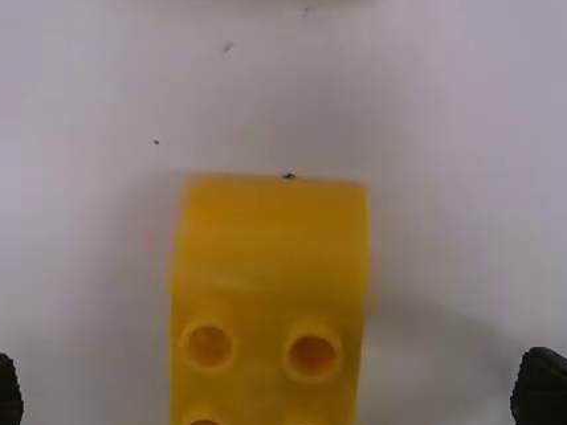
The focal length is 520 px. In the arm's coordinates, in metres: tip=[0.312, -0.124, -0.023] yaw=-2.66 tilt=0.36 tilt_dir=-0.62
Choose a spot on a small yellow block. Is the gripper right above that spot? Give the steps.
Small yellow block: at (269, 307)
Where the gripper would land: (268, 380)
Gap right in the picture ≈ 0.003 m
Gap up in the picture ≈ 0.019 m
Picture right, in the arm's axes = (cos(yaw), sin(yaw)) = (cos(-2.66), sin(-2.66)) = (-0.886, -0.463)
Picture up, in the arm's axes = (-sin(yaw), cos(yaw)) = (0.463, -0.886)
Move = gap right × picture right + gap up × picture up = 0.003 × (-0.886, -0.463) + 0.019 × (0.463, -0.886) = (0.006, -0.018) m
Target = tip + move = (0.312, -0.124) + (0.006, -0.018) = (0.318, -0.142) m
Distance to move = √(0.006² + (-0.018)²) = 0.019 m
Lined up (within 0.02 m)? 0.019 < 0.02, so yes
